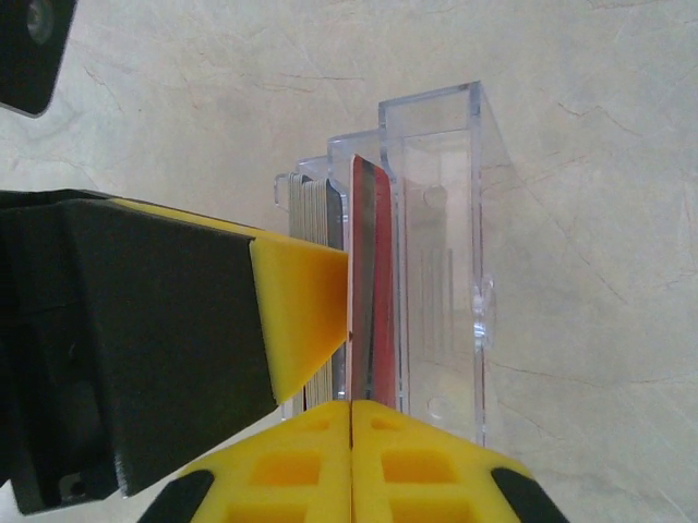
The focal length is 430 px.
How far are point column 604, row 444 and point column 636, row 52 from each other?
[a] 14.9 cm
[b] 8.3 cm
a
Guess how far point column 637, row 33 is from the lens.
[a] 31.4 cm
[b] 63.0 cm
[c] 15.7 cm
c
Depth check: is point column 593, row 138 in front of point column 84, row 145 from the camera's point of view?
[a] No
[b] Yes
b
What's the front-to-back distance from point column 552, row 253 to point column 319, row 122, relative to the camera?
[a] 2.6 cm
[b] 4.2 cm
b
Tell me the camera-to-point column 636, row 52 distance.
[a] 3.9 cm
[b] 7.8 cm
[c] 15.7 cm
c
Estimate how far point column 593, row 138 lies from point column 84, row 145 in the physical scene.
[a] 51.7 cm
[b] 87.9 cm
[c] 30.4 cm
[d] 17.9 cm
c
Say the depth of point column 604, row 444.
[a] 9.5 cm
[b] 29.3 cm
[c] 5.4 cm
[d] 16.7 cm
d
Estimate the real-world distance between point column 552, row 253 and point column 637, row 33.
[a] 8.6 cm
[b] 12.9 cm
a
